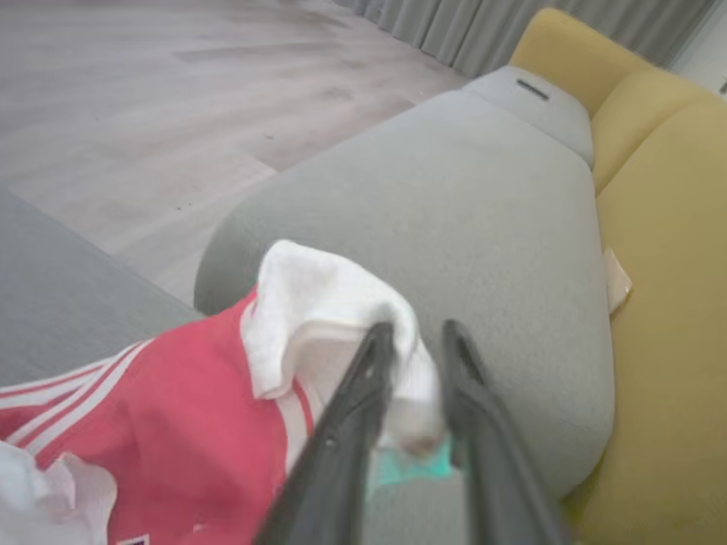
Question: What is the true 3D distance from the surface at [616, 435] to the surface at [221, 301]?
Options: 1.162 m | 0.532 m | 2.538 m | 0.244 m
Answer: 0.532 m

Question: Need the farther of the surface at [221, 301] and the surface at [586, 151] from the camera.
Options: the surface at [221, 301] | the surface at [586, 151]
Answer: the surface at [586, 151]

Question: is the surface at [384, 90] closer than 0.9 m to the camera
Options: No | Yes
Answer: No

